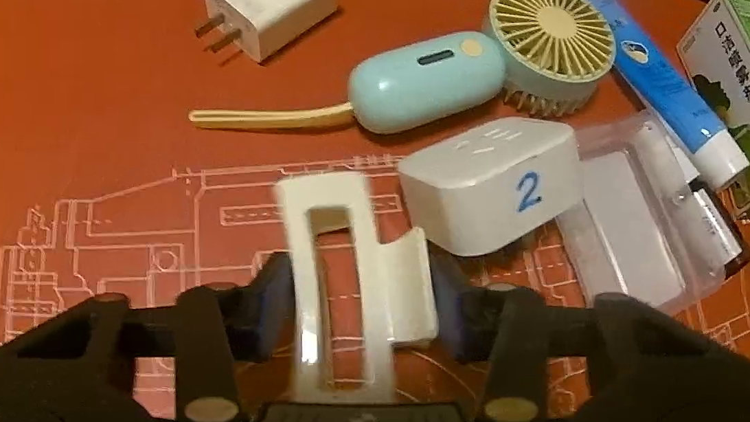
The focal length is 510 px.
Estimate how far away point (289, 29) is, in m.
0.227
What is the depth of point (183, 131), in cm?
20.7
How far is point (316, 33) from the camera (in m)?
0.242
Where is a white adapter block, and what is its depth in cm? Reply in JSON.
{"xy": [488, 185], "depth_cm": 15.6}
